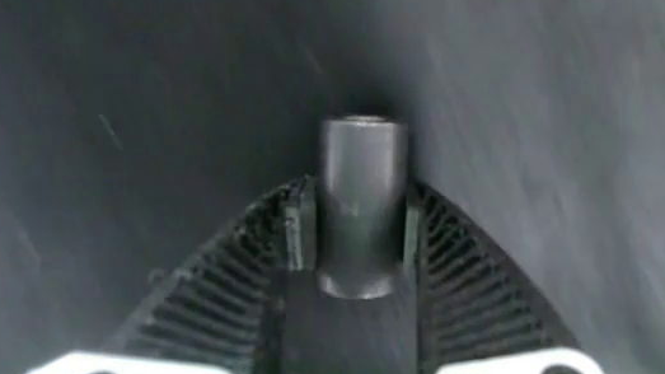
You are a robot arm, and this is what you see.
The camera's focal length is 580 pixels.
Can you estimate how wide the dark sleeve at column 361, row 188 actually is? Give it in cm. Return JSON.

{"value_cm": 1.8}

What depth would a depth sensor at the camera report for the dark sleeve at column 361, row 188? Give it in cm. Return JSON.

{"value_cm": 12.2}

